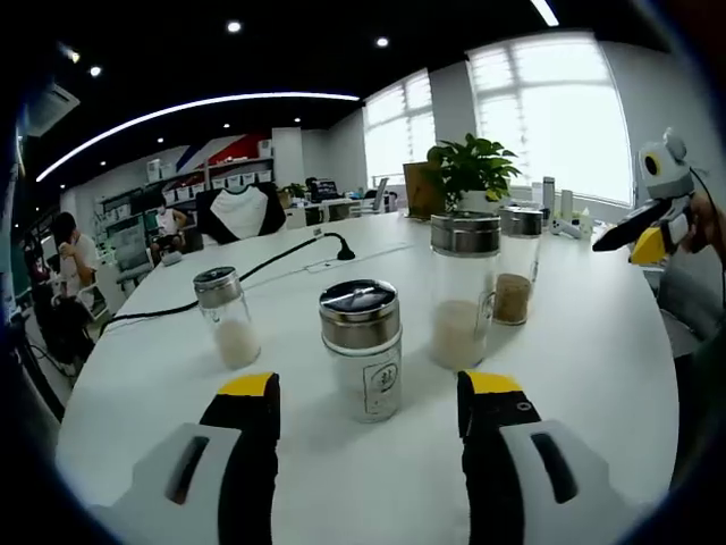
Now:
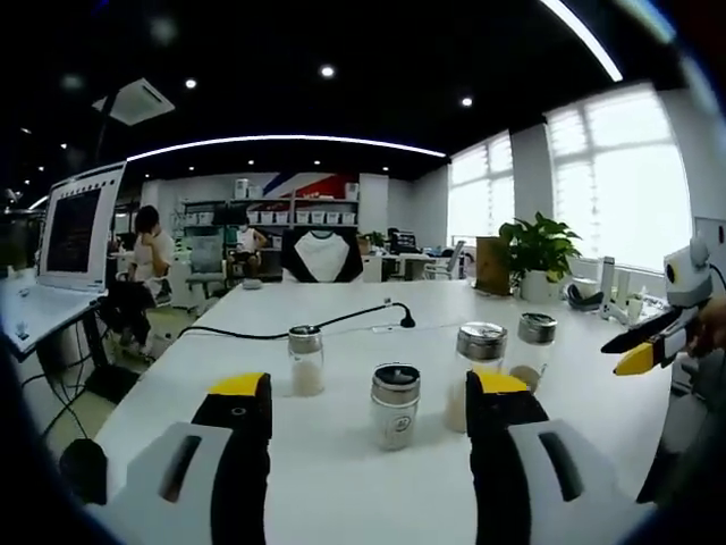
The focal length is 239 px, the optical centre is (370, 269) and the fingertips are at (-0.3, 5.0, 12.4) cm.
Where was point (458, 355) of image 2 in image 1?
[435, 257]
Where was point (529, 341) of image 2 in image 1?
[515, 233]
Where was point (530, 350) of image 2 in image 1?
[518, 246]
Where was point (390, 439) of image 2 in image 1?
[373, 405]
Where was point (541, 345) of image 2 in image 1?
[529, 238]
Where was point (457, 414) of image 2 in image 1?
[454, 344]
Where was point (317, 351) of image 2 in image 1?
[235, 299]
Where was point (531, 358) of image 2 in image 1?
[521, 256]
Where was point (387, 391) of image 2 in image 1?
[349, 325]
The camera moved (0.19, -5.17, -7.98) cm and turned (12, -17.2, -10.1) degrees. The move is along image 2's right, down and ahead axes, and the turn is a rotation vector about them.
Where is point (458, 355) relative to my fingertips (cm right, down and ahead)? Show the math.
In image 1: (435, 257)
Lens distortion: too large to triangulate
Depth ≈ 21.8 cm
Right of the camera ≈ 8.9 cm
Down from the camera ≈ 8.7 cm
Offset = (right, down, depth) − fingertips = (8.9, 8.7, 21.8) − (-0.3, 5.0, 12.4) = (9.2, 3.7, 9.4) cm
Between the fingers? no
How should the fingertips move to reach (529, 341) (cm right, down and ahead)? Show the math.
In image 1: (515, 233)
Lens distortion: too large to triangulate
Depth ≈ 22.7 cm
Right of the camera ≈ 18.7 cm
Down from the camera ≈ 8.4 cm
Offset = (right, down, depth) − fingertips = (18.7, 8.4, 22.7) − (-0.3, 5.0, 12.4) = (19.0, 3.4, 10.3) cm
Between the fingers? no
